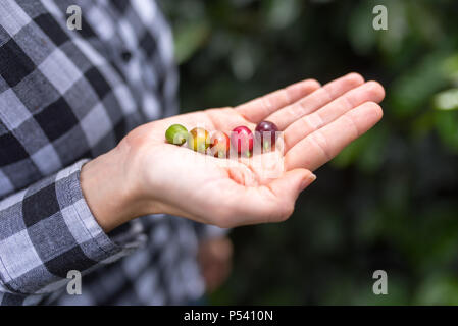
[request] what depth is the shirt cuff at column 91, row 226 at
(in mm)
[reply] I'd say 470 mm.
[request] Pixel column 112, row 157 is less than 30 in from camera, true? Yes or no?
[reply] Yes.
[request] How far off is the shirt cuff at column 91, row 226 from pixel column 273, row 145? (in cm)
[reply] Just about 15.8 cm.
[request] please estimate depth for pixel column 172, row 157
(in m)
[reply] 0.451 m from the camera.
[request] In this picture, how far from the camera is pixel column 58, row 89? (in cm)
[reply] The camera is 51.0 cm from pixel column 58, row 89.
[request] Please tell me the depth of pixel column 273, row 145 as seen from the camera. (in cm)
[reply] Maybe 53.9 cm.
